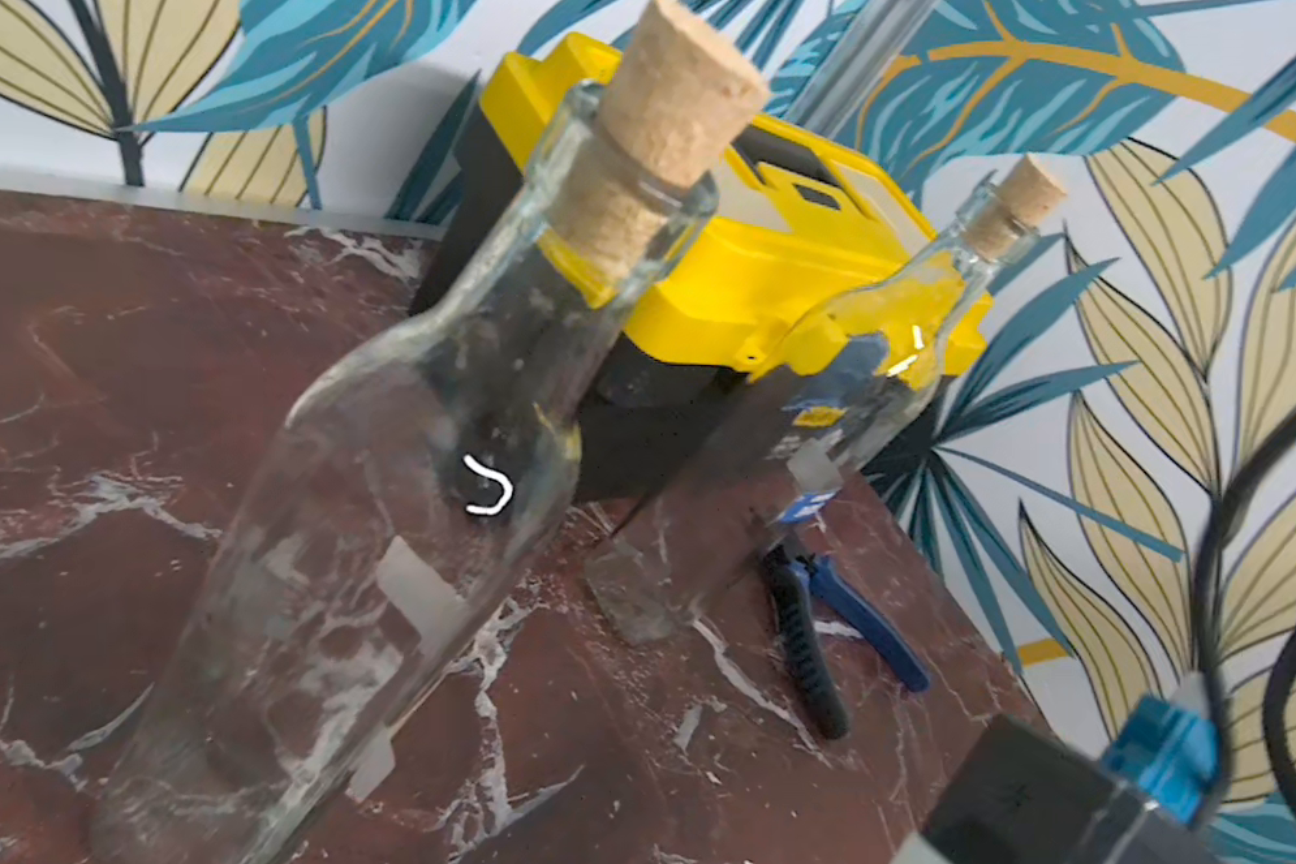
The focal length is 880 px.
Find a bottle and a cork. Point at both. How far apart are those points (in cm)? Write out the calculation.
Bottle: at (418, 471), depth ≈ 16.5 cm
Cork: at (1027, 194), depth ≈ 32.6 cm
Offset across the image ≈ 21.7 cm
Depth offset = 32.6 - 16.5 = 16.1 cm
Distance = sqrt(offset across the image^2 + depth offset^2) = sqrt(21.7^2 + 16.1^2) = 27.0 cm
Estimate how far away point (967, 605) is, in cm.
75.6
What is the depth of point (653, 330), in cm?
37.2
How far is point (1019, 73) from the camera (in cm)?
68.8
